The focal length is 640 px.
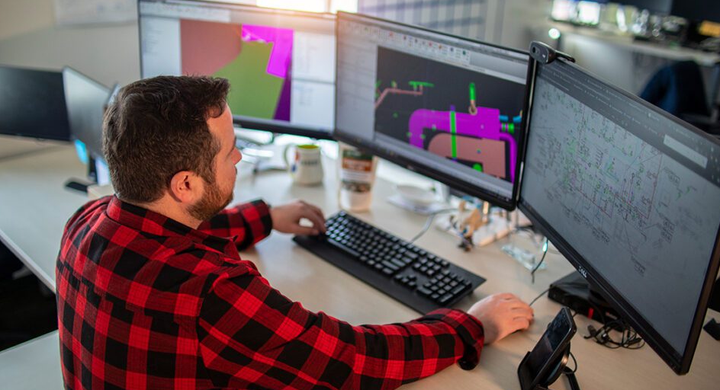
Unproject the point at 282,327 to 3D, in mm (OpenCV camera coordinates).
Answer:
(-117, 200, 966)

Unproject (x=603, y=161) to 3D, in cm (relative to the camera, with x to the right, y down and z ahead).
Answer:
(42, -6, 111)

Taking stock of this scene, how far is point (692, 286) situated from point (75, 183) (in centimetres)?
178

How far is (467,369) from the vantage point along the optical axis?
3.78 feet

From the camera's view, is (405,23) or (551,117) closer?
(551,117)

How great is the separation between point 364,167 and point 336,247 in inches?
12.0

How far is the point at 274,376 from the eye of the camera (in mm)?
980

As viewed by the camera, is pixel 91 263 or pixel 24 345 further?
pixel 24 345

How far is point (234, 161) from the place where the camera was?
111 centimetres

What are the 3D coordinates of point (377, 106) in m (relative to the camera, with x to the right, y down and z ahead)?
(0.05, -0.23, 1.69)

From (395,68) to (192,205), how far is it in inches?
28.8

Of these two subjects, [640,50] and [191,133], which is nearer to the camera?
[191,133]

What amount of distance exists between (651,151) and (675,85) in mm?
2801

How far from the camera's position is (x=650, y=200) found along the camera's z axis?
38.9 inches

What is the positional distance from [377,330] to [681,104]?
2.95 metres

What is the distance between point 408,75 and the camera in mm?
1581

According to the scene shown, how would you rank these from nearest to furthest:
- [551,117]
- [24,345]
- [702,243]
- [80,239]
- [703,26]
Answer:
[702,243] → [80,239] → [551,117] → [24,345] → [703,26]

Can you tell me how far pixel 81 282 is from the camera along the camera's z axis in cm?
101

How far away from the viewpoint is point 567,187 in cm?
124

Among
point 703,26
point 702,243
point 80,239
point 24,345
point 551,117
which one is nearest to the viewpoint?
point 702,243

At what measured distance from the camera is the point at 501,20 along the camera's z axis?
495 cm

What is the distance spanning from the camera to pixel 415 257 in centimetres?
149

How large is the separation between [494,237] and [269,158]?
2.88 feet
